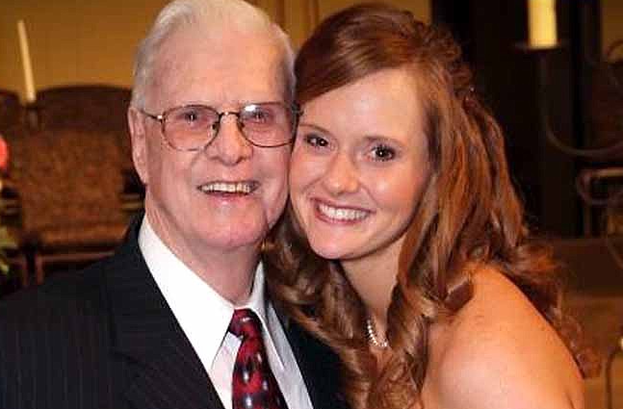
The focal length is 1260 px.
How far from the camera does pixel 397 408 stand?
6.77 feet

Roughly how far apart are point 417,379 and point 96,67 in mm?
8119

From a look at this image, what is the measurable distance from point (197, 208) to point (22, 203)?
487cm

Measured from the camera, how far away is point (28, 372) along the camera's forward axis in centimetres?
170

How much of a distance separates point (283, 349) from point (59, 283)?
430mm

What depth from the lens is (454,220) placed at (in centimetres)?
209

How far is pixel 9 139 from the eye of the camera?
7.00 meters

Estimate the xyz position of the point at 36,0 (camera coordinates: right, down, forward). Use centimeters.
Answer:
(-211, -156, 962)

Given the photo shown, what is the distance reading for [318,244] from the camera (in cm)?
210

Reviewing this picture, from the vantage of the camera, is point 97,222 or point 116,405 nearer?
point 116,405

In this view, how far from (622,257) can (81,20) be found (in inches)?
181

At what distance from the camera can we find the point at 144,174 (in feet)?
6.65

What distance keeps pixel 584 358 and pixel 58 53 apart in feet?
26.3

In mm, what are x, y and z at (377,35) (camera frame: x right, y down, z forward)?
(107, -274, 2031)

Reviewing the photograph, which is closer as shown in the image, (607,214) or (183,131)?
(183,131)

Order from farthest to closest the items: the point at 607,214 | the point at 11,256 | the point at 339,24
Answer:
the point at 607,214, the point at 11,256, the point at 339,24

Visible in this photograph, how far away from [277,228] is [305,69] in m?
0.43

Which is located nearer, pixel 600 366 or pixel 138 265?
pixel 138 265

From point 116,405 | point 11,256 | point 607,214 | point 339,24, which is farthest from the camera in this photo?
point 607,214

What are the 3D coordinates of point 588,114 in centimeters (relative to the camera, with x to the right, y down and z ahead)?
(196, -64, 888)

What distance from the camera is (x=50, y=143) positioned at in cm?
669

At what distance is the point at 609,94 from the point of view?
28.9 feet

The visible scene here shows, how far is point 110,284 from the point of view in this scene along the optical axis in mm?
1914
